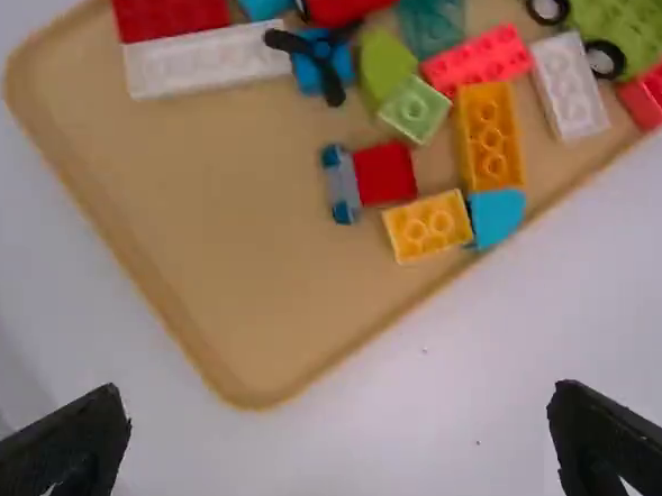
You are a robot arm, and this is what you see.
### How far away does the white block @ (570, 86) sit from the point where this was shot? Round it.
about 27 cm

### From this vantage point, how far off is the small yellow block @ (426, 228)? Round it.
about 26 cm

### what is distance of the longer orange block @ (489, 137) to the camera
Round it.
about 26 cm

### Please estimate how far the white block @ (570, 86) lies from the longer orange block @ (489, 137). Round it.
about 7 cm

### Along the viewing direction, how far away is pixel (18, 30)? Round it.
about 27 cm

